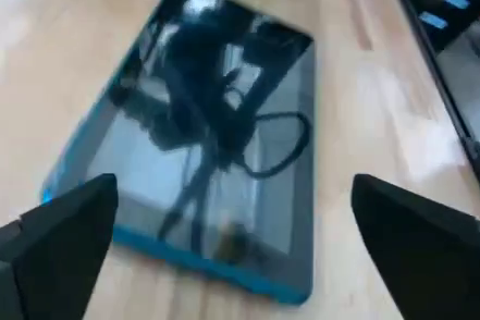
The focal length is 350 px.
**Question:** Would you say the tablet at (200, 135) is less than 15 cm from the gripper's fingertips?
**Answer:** yes

